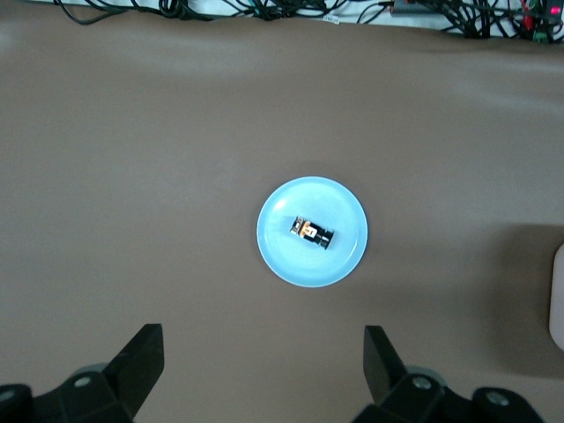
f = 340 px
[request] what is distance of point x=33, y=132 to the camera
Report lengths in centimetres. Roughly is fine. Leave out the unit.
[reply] 62
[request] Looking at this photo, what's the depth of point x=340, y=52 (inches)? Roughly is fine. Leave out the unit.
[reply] 23
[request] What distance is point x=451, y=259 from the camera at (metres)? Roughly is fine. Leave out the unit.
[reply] 0.58
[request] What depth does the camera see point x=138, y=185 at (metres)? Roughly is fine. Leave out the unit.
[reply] 0.61
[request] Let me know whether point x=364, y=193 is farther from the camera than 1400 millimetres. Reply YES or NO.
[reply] NO
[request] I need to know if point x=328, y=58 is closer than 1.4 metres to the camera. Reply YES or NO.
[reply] YES
